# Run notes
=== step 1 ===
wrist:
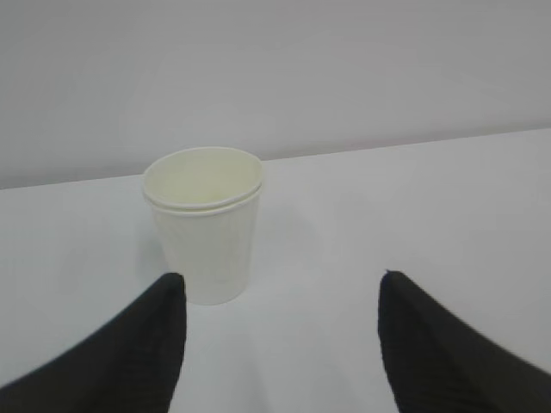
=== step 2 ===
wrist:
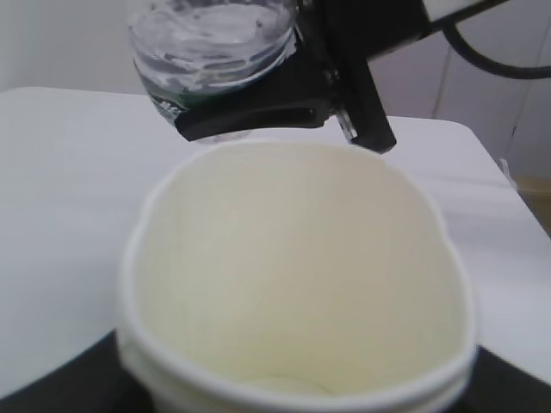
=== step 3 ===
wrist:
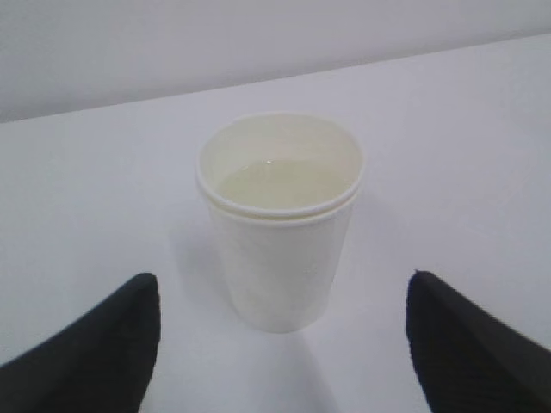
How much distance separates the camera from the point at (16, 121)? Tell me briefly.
383 millimetres, roughly.

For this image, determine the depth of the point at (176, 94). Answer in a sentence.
I'd say 445 millimetres.

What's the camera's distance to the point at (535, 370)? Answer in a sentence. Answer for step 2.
Its depth is about 211 millimetres.

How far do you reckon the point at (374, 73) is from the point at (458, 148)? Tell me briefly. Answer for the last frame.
Close to 154 millimetres.

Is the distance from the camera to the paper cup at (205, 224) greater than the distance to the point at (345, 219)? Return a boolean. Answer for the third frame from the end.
False

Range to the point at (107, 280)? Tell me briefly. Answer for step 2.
255 millimetres, roughly.

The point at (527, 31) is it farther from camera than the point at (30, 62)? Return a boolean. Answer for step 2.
True

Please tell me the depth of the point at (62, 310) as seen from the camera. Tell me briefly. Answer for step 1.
Depth: 283 millimetres.

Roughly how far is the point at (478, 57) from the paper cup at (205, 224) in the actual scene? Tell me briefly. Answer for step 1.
Straight line: 403 millimetres.

